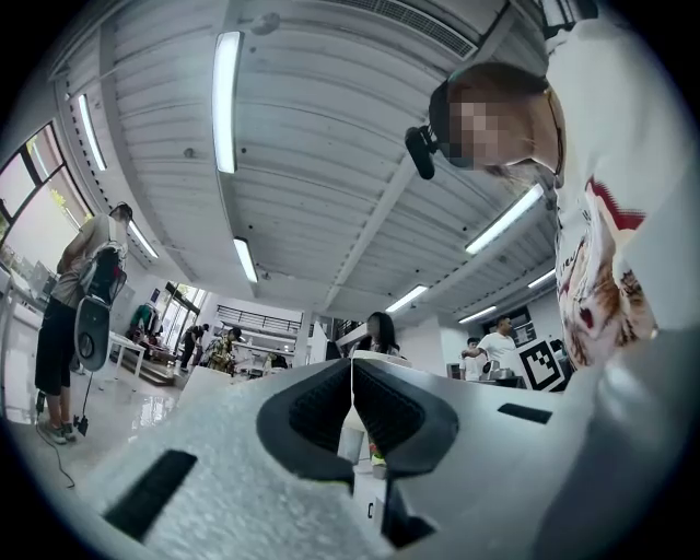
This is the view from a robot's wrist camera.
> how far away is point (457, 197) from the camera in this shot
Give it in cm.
172.6 cm or so.
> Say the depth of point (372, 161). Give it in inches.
Approximately 59.0 in.
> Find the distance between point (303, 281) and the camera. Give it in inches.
It's 141.6 in away.
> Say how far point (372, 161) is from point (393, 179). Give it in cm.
Close to 30.2 cm.
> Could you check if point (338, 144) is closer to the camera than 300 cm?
yep
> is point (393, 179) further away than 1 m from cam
yep
